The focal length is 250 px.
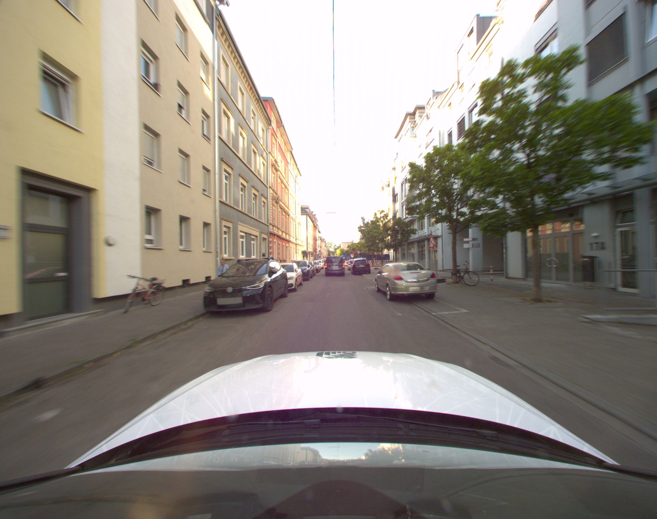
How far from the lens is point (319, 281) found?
17.2 m

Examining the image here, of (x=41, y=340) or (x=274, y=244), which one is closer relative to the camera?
(x=41, y=340)

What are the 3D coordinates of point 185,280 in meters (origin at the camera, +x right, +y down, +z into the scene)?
(-6.41, 0.96, 10.70)

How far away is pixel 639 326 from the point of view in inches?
198

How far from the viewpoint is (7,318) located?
484 cm

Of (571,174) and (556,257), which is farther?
(556,257)

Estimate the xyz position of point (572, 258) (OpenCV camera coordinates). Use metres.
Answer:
(10.63, 0.03, 10.90)

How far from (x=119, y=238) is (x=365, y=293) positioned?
29.3 ft

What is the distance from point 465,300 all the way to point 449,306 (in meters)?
1.12

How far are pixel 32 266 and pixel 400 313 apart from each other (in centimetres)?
857

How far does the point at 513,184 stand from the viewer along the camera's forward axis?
20.9 feet

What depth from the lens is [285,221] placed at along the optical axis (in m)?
32.5

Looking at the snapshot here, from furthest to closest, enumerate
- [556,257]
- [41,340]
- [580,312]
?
[556,257], [580,312], [41,340]

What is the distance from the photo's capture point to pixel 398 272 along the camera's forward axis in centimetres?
896

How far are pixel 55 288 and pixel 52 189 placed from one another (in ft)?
7.57

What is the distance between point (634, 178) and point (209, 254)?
1620 cm

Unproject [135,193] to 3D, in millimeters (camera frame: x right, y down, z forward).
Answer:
(-6317, -2026, 7874)

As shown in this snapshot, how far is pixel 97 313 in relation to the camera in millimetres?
6530

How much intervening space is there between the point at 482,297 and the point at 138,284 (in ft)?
36.7

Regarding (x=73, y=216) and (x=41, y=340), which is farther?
(x=73, y=216)

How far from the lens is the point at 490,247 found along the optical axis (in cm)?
2295

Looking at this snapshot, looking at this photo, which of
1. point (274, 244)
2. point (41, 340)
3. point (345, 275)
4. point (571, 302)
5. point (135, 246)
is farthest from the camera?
point (274, 244)

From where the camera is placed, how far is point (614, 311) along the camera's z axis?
19.4 ft
